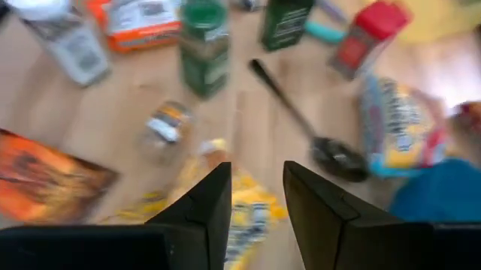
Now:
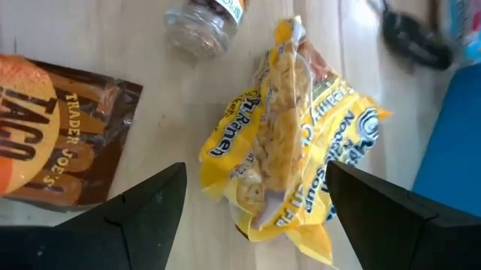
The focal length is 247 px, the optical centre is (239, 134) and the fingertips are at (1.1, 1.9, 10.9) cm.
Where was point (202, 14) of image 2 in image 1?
[153, 138]
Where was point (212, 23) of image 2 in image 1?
[157, 142]
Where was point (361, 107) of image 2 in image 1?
[251, 200]
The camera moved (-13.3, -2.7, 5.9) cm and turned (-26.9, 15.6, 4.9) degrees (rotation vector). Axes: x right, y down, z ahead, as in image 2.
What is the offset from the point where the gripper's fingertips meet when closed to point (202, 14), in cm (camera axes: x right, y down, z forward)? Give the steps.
Match in image 1: (153, 138)
Lens distortion: small
Without the rotation = (153, 138) rotated by (26.9, -15.6, -4.9) degrees = (45, 17)
Parallax in x = 45 − 202 = -157 px
Pixels from centre = 45 − 239 = -194 px
Depth = (focal length × move right − pixels from centre × move ahead) / parallax = (247 × (-13.3) − (-194) × 5.9) / (-157) = (-3285.1 − (-1144.6)) / (-157) = -2140.5 / (-157) = 13.6 cm
Right of the camera = (x − centre x) × depth / focal length = (202 − 239) × 13.6 / 247 = -2.0 cm
Down from the camera = (y − centre y) × depth / focal length = (14 − 134) × 13.6 / 247 = -6.6 cm
Offset = (right, down, depth) − fingertips = (-2.0, -6.6, 13.6) − (1.1, 1.9, 10.9) = (-3.1, -8.5, 2.7) cm
Between the fingers? no
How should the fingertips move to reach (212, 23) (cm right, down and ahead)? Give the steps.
Match in image 1: (157, 142)
Lens distortion: small
Without the rotation = (157, 142) rotated by (26.9, -15.6, -4.9) degrees = (53, 22)
Parallax in x = 53 − 212 = -159 px
Pixels from centre = 53 − 239 = -186 px
Depth = (focal length × move right − pixels from centre × move ahead) / parallax = (247 × (-13.3) − (-186) × 5.9) / (-159) = (-3285.1 − (-1097.4)) / (-159) = -2187.7 / (-159) = 13.8 cm
Right of the camera = (x − centre x) × depth / focal length = (212 − 239) × 13.8 / 247 = -1.5 cm
Down from the camera = (y − centre y) × depth / focal length = (23 − 134) × 13.8 / 247 = -6.2 cm
Offset = (right, down, depth) − fingertips = (-1.5, -6.2, 13.8) − (1.1, 1.9, 10.9) = (-2.6, -8.1, 2.9) cm
Between the fingers? no
